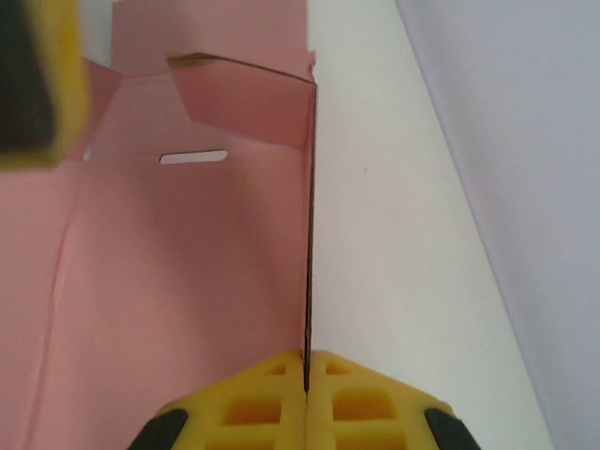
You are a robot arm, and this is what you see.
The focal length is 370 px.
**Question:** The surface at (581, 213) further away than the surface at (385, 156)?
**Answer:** yes

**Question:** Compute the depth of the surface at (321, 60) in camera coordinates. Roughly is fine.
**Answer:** 29 centimetres

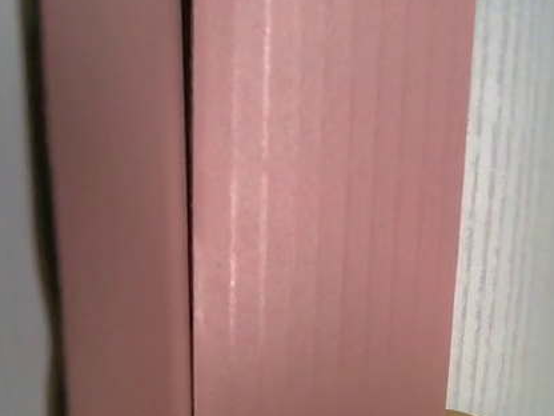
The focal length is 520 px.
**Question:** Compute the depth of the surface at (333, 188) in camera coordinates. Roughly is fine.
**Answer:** 7 centimetres

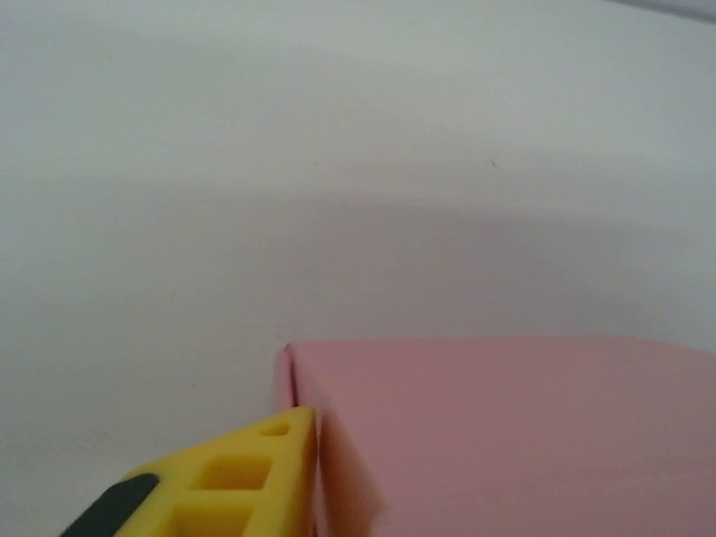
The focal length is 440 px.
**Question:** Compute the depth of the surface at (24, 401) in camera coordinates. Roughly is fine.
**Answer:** 15 centimetres

